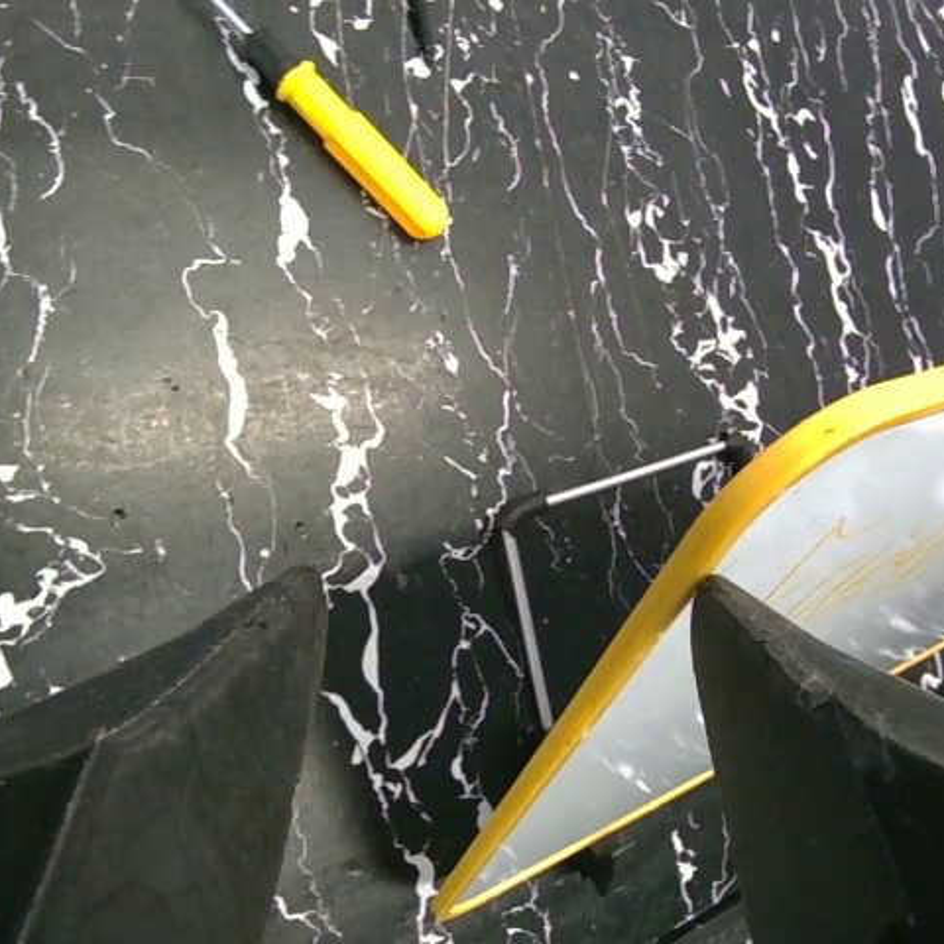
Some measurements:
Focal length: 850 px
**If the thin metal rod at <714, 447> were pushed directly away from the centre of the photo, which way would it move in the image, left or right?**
Right

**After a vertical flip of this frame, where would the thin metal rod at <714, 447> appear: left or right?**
Right

